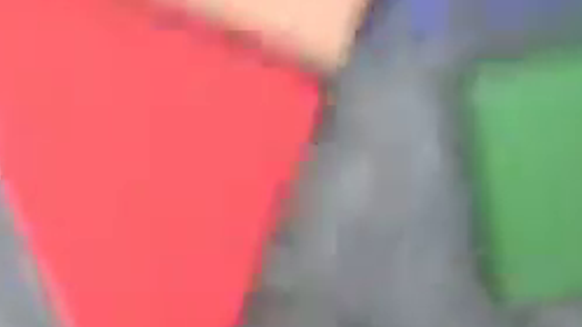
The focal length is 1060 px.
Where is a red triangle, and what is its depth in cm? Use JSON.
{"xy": [143, 138], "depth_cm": 15.8}
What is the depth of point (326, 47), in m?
0.159
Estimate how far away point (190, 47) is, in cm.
15.6
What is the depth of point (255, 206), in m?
0.163
